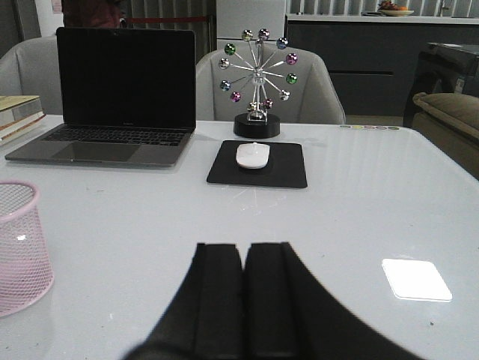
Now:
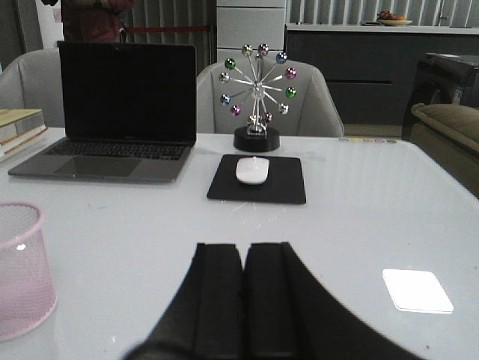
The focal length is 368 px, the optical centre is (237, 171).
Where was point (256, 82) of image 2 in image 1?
[256, 68]
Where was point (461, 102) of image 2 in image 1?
[463, 91]
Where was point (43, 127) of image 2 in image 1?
[41, 113]
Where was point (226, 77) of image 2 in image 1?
[226, 63]
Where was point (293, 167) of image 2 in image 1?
[294, 153]
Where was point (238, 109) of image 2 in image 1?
[238, 96]
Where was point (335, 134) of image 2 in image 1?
[337, 121]
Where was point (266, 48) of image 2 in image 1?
[266, 33]
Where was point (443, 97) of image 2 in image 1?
[445, 87]
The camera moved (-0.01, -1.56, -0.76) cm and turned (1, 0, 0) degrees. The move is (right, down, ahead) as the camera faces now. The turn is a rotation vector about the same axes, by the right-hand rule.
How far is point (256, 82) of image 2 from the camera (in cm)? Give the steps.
Same point in image 1: (256, 68)
Lens distortion: small
With the camera's turn undone = (256, 68) rotated by (-1, 0, 0) degrees = (256, 75)
Shift in y = 75 - 82 = -7 px, too small to triangulate
Estimated depth ≈ 80.0 cm
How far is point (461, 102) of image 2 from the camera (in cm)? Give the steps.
Same point in image 1: (463, 91)
Lens distortion: small
With the camera's turn undone = (463, 91) rotated by (-1, 0, 0) degrees = (462, 98)
Shift in y = 98 - 102 = -4 px, too small to triangulate
Estimated depth ≈ 163.7 cm
